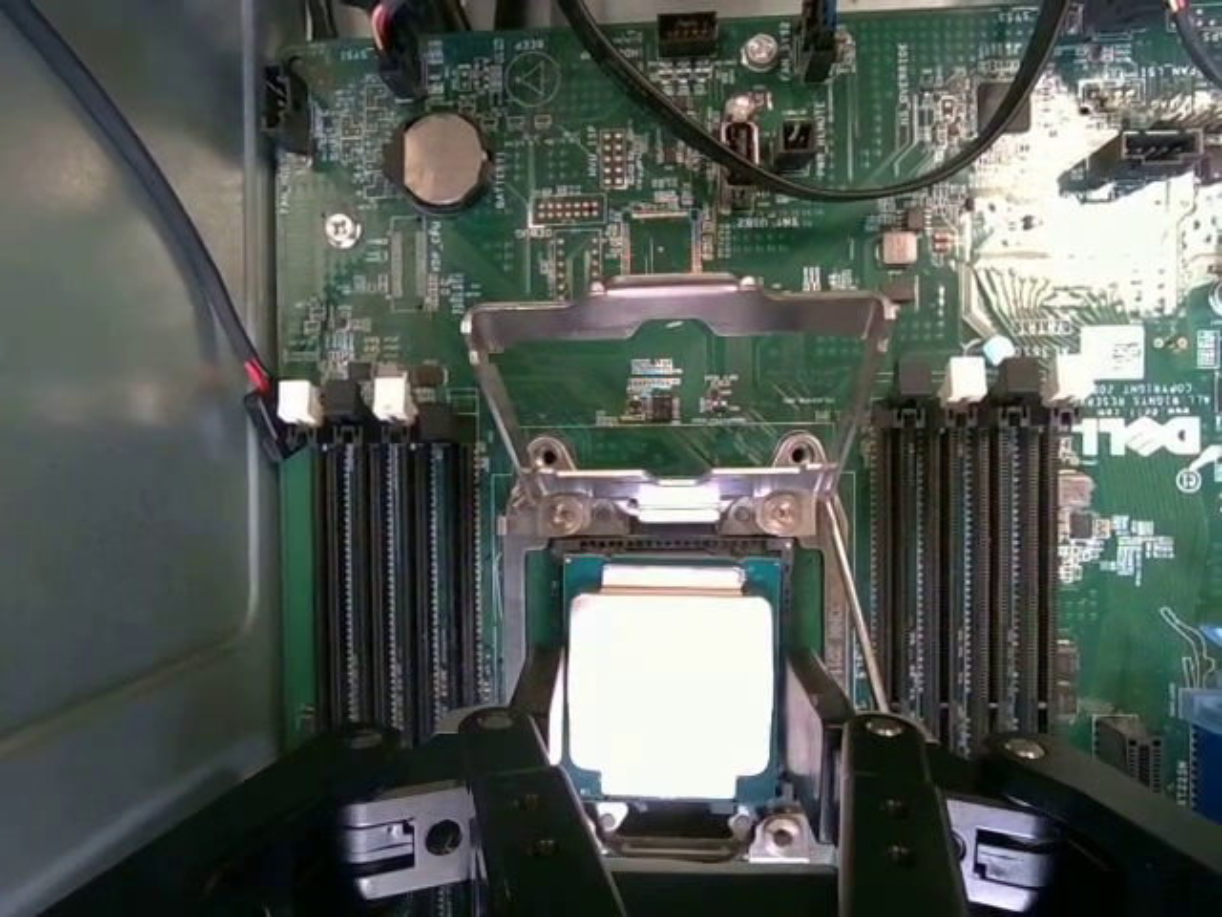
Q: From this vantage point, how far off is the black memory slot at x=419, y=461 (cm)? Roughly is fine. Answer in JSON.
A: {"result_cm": 17}
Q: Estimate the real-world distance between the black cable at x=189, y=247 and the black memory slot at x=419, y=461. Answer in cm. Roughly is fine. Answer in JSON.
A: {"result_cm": 6}
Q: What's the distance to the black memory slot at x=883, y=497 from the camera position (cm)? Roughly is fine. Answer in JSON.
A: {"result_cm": 16}
